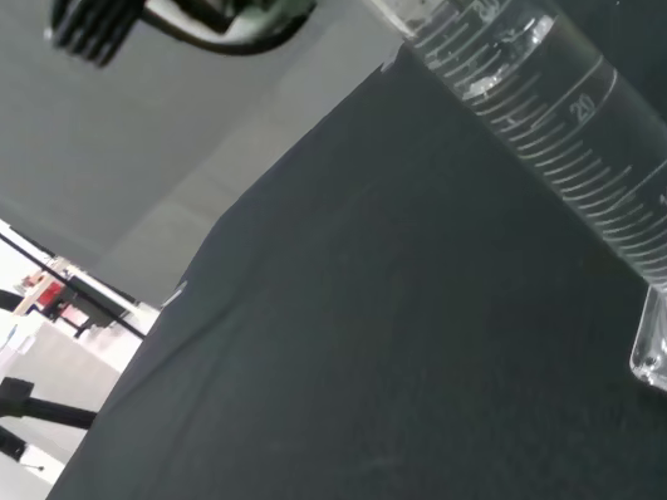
[request] Distance from camera: which is greater, the surface at x=274, y=256 or the surface at x=227, y=190?
(A) the surface at x=227, y=190 (B) the surface at x=274, y=256
[reply] (A)
[request] Is the surface at x=469, y=261 further back in the scene than the surface at x=52, y=348?
(A) Yes (B) No
[reply] (B)
[request] Quick sanity check: the surface at x=178, y=339 more than 1 meter out from the camera?
(A) Yes (B) No
[reply] (B)
[request] Tell me the distance from the viewpoint to the surface at x=59, y=118.
(A) 1.927 meters (B) 2.962 meters (C) 4.553 meters
[reply] (A)
[request] Estimate the camera's range to the surface at x=422, y=254.
(A) 0.370 meters (B) 0.038 meters (C) 0.082 meters (D) 0.174 meters
[reply] (A)
[request] Straight-line distance, the surface at x=178, y=339 to the surface at x=59, y=118?
(A) 1.422 meters (B) 0.313 meters (C) 0.667 meters (D) 3.032 meters
[reply] (A)
